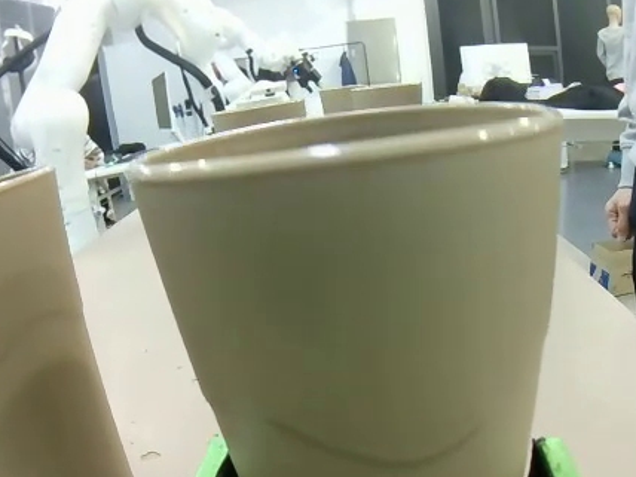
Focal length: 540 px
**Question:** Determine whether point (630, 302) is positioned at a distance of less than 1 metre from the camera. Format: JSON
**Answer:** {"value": false}

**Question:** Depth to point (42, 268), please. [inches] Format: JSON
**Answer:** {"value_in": 6.3}

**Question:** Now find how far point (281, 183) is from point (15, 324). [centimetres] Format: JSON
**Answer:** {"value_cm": 13.4}

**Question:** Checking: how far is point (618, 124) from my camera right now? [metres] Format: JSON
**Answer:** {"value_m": 1.767}

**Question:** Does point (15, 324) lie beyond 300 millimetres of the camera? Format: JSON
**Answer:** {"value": false}

